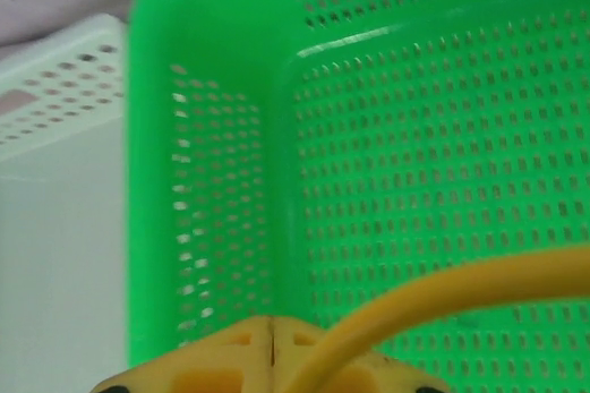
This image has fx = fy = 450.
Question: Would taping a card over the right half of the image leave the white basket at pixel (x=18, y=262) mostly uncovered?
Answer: Yes.

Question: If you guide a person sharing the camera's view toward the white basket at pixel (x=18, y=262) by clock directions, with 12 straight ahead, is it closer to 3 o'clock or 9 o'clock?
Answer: 9 o'clock.

